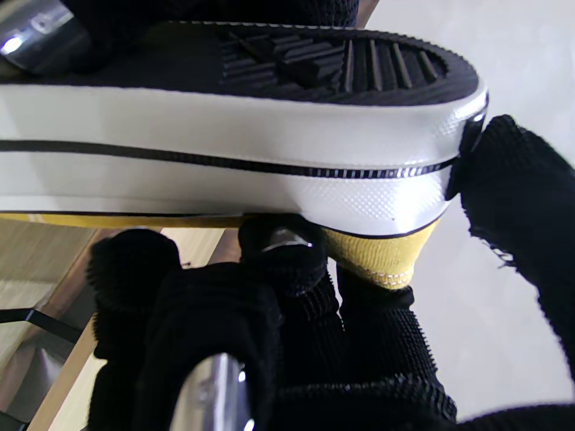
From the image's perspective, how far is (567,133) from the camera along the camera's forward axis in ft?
1.661

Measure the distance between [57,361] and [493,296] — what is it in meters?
0.561

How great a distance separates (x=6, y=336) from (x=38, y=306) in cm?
4.2

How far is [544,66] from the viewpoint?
54.9 centimetres

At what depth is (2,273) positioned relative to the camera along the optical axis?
0.333 metres

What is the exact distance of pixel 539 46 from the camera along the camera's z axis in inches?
22.13

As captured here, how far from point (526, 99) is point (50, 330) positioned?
77.1 cm

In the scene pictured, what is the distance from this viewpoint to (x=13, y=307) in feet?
1.201

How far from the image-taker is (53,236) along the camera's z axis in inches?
14.93

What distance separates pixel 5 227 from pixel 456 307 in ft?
1.694

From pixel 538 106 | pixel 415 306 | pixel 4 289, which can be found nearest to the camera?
pixel 4 289

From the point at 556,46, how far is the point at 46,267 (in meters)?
0.861

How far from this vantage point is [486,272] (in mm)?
444

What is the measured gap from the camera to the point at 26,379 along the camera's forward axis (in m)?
0.395

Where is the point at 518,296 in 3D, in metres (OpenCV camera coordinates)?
(0.309, 0.108, 0.433)

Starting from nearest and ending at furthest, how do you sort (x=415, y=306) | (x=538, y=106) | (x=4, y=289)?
(x=4, y=289) → (x=415, y=306) → (x=538, y=106)

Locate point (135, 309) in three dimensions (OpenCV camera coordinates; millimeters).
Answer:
(-39, 24, 84)

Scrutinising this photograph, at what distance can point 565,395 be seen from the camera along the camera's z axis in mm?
381

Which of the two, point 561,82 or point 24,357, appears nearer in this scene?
point 24,357

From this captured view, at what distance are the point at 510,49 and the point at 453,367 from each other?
53.8 cm

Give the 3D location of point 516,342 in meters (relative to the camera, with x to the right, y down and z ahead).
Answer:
(0.291, 0.161, 0.411)

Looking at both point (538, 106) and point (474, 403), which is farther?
point (538, 106)

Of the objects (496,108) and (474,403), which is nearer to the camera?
(474,403)
